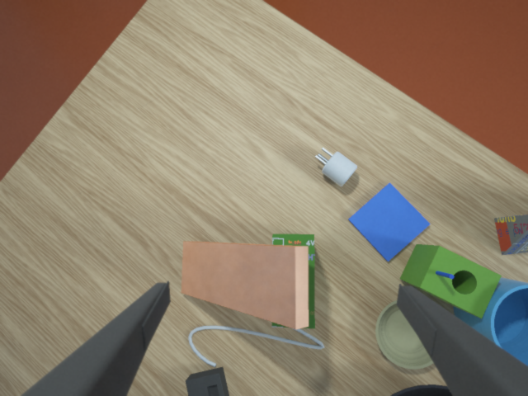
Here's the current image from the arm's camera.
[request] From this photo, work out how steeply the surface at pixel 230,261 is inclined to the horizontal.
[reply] 44 deg
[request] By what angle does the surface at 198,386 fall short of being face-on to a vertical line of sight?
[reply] 0 deg
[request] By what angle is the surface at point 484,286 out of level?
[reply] 0 deg
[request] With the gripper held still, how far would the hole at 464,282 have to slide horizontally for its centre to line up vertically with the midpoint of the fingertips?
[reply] 0.173 m
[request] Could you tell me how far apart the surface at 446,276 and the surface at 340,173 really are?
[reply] 0.154 m
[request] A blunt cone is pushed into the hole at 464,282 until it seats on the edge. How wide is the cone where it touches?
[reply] 0.024 m
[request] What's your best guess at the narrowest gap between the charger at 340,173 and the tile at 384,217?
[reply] 0.036 m
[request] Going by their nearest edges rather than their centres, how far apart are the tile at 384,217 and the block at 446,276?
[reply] 0.008 m
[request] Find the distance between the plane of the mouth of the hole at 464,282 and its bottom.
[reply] 0.046 m
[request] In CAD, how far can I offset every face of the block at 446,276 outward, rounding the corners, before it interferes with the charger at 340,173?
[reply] 0.114 m
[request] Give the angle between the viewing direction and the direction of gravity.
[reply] 9 deg
